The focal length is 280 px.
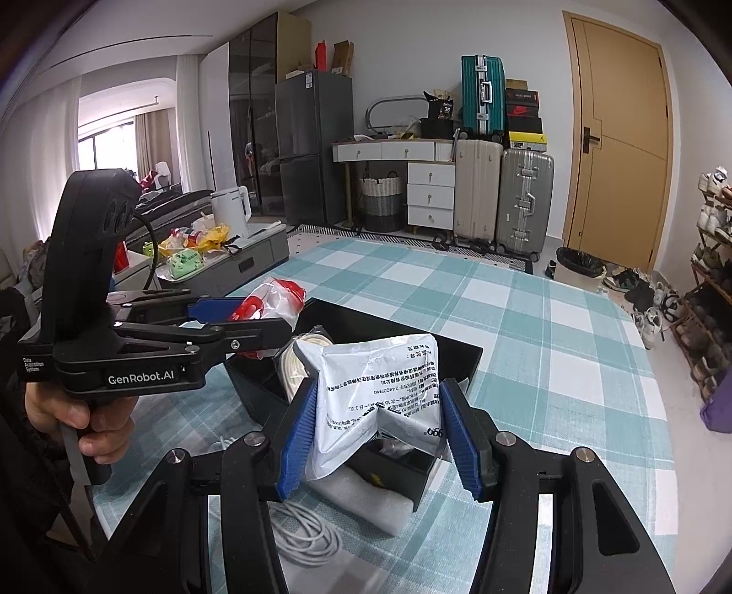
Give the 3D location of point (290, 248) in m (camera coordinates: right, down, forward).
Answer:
(-0.642, -0.489, 1.917)

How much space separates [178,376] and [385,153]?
6.714 feet

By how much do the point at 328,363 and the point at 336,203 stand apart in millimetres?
2364

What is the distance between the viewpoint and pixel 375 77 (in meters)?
1.76

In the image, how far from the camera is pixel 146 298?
153mm

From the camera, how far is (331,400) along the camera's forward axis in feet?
0.37

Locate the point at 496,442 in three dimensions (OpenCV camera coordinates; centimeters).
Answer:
(3.5, 3.8, 7.4)

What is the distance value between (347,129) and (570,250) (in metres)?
2.05

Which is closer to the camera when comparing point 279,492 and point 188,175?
point 279,492

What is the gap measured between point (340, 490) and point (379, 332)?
0.14 metres

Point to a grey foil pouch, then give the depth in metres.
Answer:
[380, 402], 0.115 metres

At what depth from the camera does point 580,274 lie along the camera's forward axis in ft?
3.03

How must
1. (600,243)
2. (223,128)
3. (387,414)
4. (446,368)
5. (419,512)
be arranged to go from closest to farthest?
1. (387,414)
2. (419,512)
3. (446,368)
4. (600,243)
5. (223,128)

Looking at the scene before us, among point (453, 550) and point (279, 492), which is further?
point (453, 550)

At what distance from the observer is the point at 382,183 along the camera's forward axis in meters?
1.90

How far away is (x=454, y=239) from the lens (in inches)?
73.85

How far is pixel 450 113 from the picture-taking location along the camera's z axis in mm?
1475

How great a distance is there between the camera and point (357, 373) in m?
0.12
